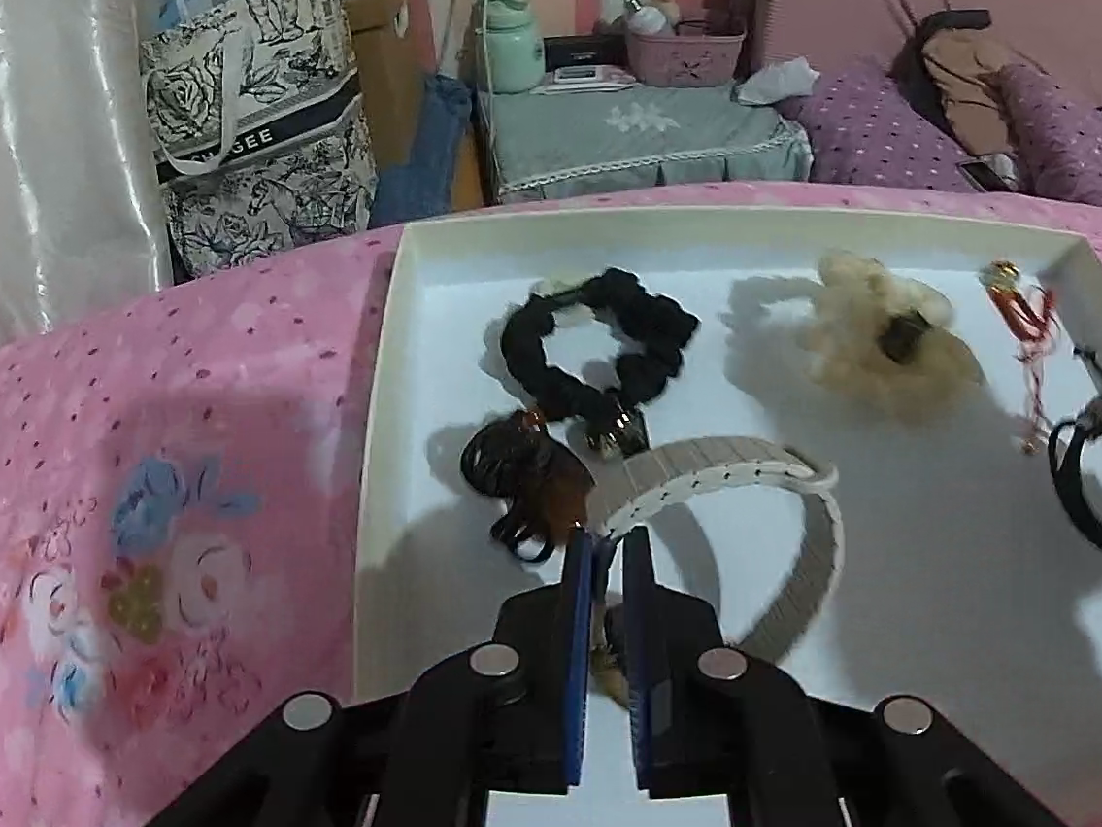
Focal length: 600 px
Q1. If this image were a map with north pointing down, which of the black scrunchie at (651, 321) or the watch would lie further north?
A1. the watch

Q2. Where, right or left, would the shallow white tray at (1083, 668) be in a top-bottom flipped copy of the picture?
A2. right

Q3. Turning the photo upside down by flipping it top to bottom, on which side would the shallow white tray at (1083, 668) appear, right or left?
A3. right

